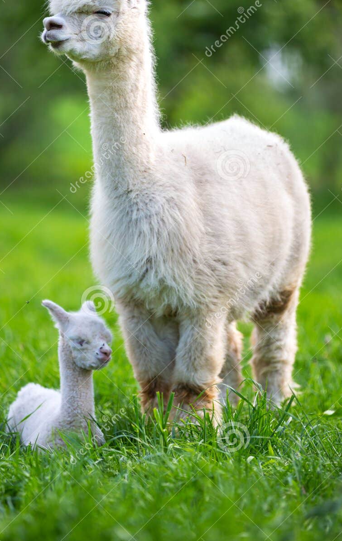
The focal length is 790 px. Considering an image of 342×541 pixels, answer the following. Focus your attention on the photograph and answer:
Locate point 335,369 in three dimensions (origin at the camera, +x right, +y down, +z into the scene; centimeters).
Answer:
(102, 61, 491)

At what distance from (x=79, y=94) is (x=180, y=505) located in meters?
12.3

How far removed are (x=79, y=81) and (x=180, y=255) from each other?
1016 centimetres

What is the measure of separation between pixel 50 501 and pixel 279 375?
2.23m

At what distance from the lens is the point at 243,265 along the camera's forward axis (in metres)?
3.86

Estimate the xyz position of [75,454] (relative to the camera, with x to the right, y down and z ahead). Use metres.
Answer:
(-0.38, 0.74, 3.19)

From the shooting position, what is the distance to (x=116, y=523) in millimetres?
2565

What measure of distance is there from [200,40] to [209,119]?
5.92m

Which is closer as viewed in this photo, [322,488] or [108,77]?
[322,488]

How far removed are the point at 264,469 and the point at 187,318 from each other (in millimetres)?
864

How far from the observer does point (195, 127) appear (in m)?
4.65

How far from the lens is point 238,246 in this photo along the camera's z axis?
12.5 ft

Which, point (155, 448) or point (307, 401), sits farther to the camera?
point (307, 401)

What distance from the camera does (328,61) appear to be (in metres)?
12.3

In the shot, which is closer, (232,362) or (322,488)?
(322,488)

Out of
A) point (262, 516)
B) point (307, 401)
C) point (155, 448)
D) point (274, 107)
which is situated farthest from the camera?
point (274, 107)

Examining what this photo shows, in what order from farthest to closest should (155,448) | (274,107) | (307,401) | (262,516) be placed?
(274,107), (307,401), (155,448), (262,516)

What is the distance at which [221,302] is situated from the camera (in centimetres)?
373

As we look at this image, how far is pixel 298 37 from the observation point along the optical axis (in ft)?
36.2

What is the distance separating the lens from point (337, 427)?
3.62m

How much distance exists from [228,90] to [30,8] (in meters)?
4.54

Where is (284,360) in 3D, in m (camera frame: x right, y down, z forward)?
(0.66, 0.52, 4.62)

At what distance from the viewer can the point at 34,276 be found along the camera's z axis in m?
8.41
